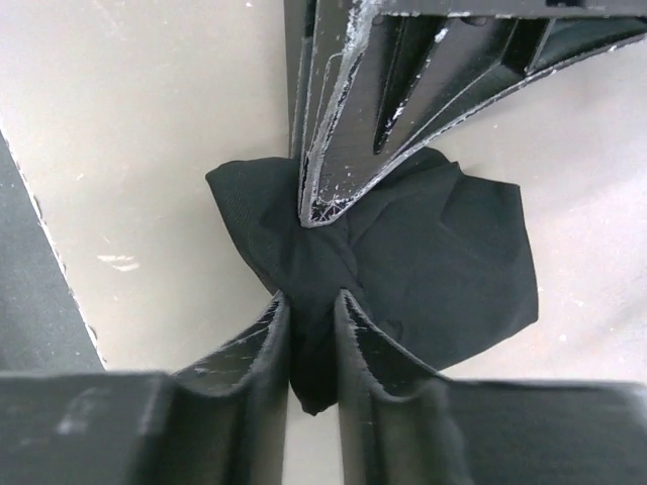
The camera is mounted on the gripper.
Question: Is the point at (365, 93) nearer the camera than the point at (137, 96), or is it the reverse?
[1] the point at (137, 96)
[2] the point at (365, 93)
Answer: 2

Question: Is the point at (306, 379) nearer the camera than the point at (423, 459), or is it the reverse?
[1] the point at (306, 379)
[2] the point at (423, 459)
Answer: 2

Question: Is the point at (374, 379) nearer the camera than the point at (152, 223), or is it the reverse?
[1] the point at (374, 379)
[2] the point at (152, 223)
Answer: 1

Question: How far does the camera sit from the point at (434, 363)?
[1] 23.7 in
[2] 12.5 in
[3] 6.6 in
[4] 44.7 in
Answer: 3

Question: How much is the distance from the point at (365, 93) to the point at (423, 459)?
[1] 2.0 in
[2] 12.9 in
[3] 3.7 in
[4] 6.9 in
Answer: 3

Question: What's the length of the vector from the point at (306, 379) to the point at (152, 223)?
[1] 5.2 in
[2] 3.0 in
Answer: 2

